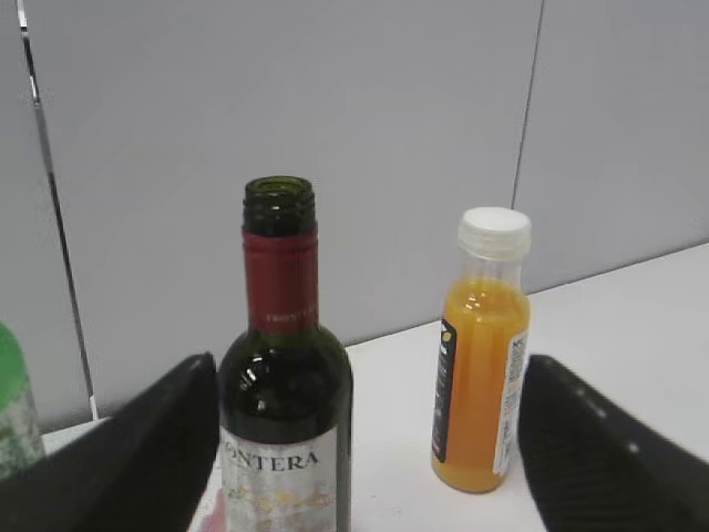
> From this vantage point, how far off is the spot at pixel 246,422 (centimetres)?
Approximately 19.1 cm.
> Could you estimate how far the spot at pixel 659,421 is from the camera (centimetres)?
43.0 cm from the camera.
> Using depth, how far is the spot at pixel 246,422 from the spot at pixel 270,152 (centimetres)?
I'd say 26.4 cm.
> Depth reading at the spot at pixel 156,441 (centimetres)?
8.8 cm from the camera.
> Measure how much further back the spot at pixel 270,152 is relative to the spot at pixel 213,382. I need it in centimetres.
The spot at pixel 270,152 is 30.1 cm farther back.
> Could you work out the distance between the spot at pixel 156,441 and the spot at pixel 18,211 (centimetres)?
Straight line: 32.9 cm.
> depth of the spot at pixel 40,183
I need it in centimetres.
Around 35.3 cm.
